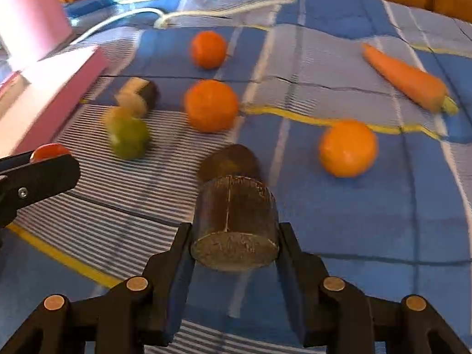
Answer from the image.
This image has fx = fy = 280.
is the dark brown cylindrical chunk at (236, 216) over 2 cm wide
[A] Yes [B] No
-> [A]
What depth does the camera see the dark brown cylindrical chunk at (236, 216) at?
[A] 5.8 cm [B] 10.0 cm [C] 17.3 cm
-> [B]
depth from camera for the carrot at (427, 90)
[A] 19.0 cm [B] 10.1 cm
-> [A]
